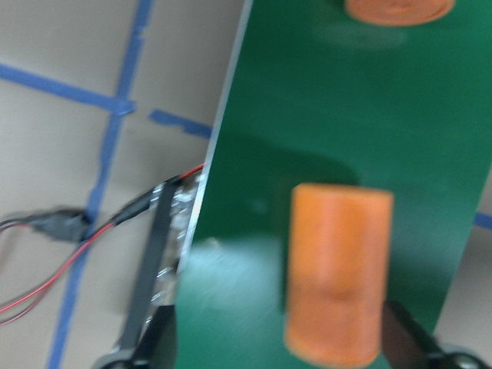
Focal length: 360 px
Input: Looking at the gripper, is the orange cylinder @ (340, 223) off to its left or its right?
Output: To center on the orange cylinder @ (340, 223), the arm must translate right.
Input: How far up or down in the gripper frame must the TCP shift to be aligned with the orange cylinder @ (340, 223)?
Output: The up/down move of the end effector in its own frame that lines it up with the orange cylinder @ (340, 223) is 0.038 meters up.
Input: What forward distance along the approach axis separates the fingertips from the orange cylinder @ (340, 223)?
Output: The orange cylinder @ (340, 223) lies ahead of the gripper tips, along the gripper axis, by 0.017 meters.
